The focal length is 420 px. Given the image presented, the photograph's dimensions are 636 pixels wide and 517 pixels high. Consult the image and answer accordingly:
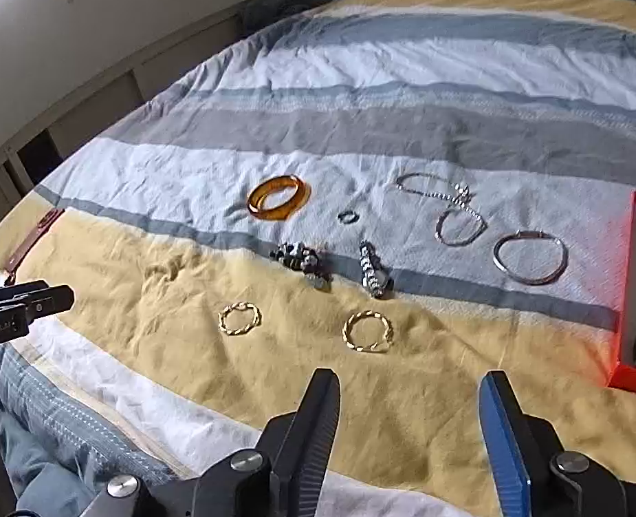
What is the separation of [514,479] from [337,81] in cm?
84.5

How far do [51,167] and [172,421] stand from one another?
4.843 feet

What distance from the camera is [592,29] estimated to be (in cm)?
88.5

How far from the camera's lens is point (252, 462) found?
79 millimetres

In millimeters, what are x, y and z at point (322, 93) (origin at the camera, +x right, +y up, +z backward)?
(-1, 315, -777)

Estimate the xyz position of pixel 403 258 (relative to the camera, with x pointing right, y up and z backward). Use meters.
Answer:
(0.081, 0.000, -0.398)

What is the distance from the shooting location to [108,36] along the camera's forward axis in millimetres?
1389

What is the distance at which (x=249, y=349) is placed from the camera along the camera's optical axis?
36.4 cm

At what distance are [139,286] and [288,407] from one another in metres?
0.269

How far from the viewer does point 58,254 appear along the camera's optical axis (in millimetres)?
591

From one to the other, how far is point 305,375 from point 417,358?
0.291 feet

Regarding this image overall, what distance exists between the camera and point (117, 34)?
1.419 meters

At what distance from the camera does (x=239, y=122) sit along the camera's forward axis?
0.775 metres

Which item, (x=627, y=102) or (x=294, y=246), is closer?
(x=294, y=246)

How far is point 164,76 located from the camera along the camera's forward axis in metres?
1.703

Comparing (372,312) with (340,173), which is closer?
(372,312)

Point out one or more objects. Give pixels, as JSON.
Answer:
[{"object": "bed", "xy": [469, 423]}]

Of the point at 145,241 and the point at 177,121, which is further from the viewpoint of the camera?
the point at 177,121
